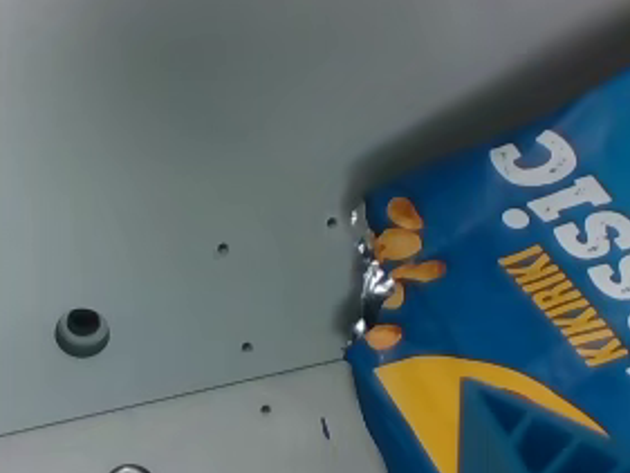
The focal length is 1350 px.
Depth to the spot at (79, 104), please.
The camera is 41.4 cm from the spot at (79, 104).
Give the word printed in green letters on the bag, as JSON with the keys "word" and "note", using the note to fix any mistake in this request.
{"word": "KIKIRIKI", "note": "The coloured lettering on the bag is yellow-orange, not green."}
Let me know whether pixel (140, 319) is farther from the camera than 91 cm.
no
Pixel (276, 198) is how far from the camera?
About 43.4 cm.
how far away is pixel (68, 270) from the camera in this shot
I'd estimate 43.5 cm.
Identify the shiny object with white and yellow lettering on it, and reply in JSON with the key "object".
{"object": "snack bag"}
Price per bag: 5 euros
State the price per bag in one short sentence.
The price per bag is 5 euros.
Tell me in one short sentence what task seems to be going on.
The gripper seems to be reaching toward or handling a packaged snack bag on a grey surface.
